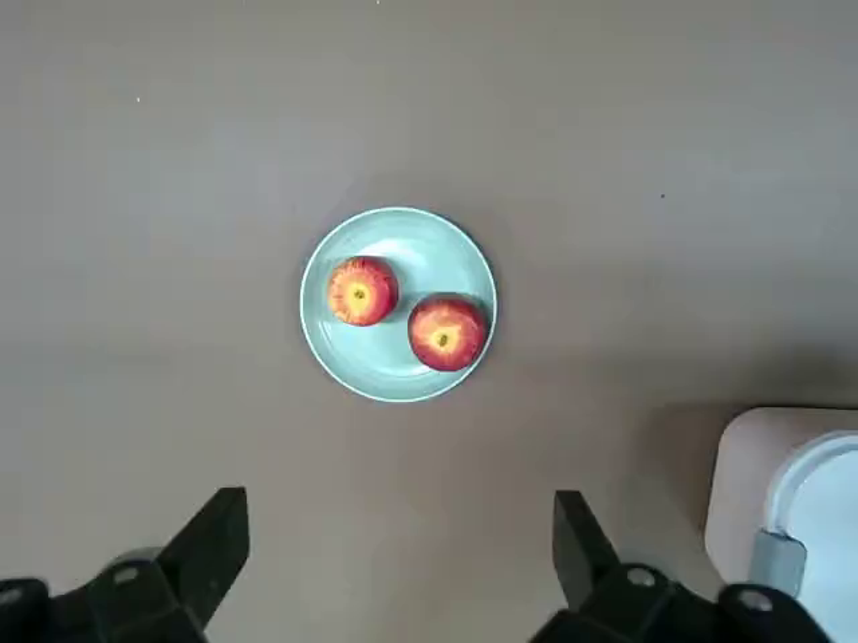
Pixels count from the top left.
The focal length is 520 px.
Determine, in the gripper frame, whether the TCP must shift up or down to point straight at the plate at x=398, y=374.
The gripper should go down.
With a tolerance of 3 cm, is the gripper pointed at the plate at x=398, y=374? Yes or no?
No.
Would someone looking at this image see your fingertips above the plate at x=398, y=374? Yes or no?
No.
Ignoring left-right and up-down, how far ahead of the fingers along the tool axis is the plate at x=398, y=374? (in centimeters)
Around 39.3 cm forward.
